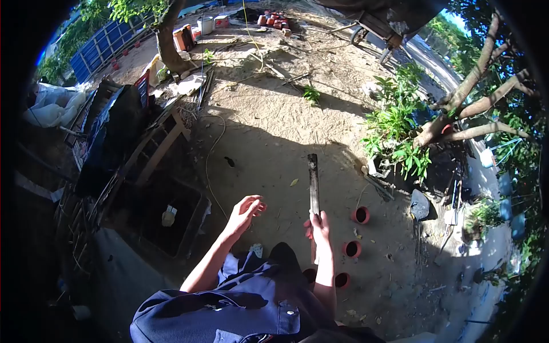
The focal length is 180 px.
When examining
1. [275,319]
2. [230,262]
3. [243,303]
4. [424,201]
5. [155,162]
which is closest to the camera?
[275,319]

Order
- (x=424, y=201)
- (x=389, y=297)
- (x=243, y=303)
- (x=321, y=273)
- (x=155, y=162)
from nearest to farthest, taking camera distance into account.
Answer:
(x=243, y=303)
(x=321, y=273)
(x=155, y=162)
(x=389, y=297)
(x=424, y=201)

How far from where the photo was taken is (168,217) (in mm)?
1012

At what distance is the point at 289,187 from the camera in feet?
5.282

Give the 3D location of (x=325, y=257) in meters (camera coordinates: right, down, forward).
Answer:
(0.121, 0.241, 0.470)

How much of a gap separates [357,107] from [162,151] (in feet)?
7.068

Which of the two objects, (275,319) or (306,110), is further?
(306,110)

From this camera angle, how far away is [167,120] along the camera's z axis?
1.094m

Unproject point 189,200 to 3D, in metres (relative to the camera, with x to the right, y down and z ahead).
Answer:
(-0.700, 0.182, 1.164)

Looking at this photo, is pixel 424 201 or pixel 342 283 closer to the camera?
pixel 342 283

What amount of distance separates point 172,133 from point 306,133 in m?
1.303

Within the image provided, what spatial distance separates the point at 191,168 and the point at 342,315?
6.532ft

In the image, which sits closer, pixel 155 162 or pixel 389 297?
pixel 155 162

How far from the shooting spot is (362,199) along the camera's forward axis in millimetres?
1637

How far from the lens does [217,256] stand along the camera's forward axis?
42.4cm

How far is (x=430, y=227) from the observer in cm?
169.0

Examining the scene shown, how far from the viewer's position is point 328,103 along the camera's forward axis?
2.051 metres

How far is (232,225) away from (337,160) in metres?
1.488

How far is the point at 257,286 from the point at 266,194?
1.180m

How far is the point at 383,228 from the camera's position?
1.574m

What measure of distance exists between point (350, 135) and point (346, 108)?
0.414m

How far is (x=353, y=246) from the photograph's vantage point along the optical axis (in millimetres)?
1361

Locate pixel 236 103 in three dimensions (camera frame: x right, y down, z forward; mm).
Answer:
(-529, -811, 1807)
